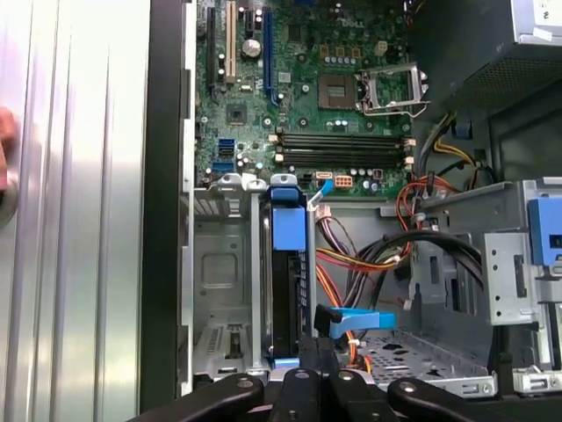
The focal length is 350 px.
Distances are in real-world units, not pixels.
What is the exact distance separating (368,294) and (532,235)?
183 mm

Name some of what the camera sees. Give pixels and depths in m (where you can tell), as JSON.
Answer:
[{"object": "motherboard", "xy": [308, 87], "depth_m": 0.392}, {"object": "blue cable", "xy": [356, 321]}, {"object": "drive cage", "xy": [231, 273], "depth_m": 0.371}, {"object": "disk", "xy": [286, 290], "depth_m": 0.223}]

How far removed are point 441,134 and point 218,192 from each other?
0.275 meters

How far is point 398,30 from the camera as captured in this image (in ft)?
1.357

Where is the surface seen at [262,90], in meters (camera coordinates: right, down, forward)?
(-0.020, -0.139, 0.385)

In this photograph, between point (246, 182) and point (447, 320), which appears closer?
point (246, 182)

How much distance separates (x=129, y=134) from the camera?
0.376 meters

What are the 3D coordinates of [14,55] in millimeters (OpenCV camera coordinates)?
(-285, -170, 367)

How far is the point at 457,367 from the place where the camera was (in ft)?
0.862

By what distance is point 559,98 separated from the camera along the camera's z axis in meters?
0.332

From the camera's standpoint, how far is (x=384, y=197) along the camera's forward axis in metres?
0.395

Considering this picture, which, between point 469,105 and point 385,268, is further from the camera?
point 469,105

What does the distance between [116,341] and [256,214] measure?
235 mm

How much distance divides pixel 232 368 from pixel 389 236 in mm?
195

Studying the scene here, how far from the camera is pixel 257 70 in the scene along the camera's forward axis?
1.266ft

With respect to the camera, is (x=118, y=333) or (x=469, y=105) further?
(x=469, y=105)

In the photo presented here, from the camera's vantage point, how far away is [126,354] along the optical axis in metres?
0.351

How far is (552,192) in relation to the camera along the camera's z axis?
244 mm
